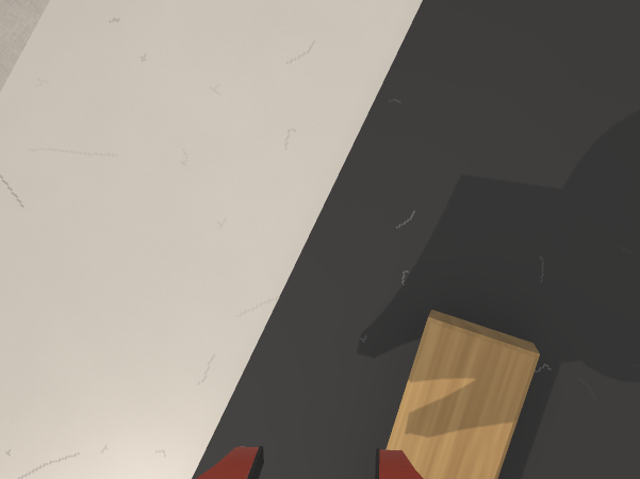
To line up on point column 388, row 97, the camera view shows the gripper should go up.
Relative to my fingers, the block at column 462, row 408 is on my right.
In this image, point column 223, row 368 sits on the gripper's left.
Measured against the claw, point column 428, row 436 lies right.
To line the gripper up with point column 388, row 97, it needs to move 0.6 inches to the right.
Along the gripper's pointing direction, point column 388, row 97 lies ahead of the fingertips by 1.6 inches.
